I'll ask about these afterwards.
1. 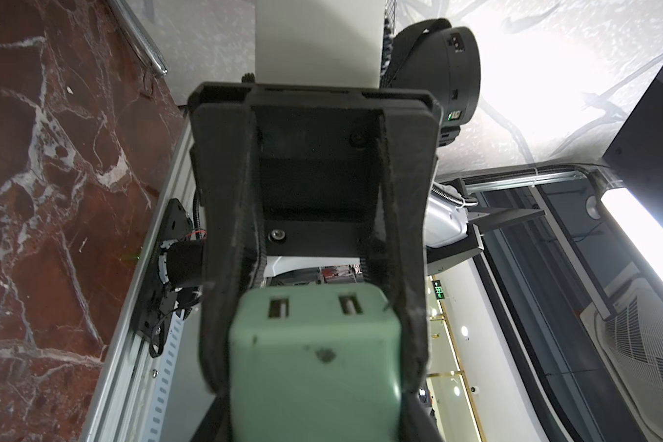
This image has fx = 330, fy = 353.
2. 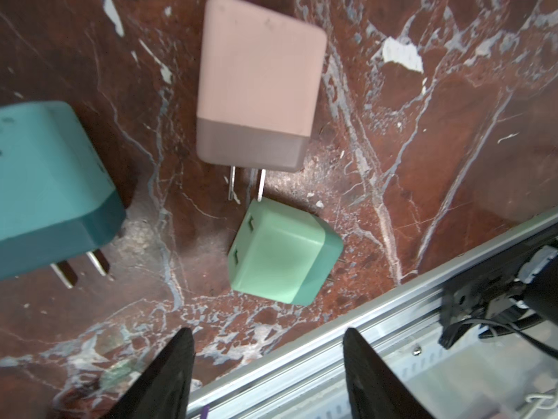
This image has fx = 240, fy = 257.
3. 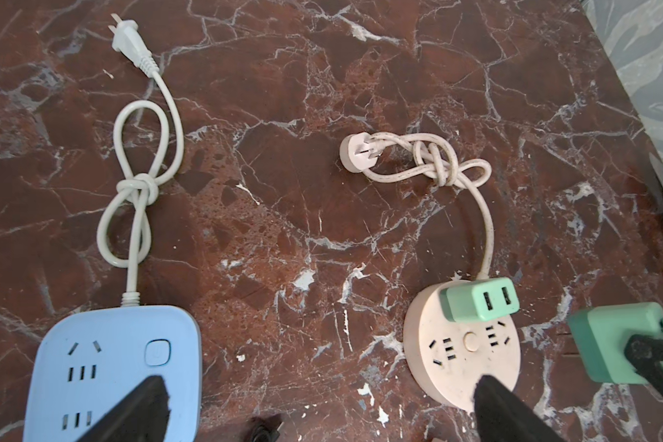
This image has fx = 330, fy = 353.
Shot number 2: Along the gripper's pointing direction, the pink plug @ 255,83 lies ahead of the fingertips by 2 cm.
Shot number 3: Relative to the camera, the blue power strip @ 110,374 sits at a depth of 21 cm.
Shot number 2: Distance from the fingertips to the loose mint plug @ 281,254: 3 cm.
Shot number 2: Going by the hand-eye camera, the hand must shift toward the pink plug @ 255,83 up.
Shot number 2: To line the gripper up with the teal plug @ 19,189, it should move 7 cm to the left and 6 cm up.
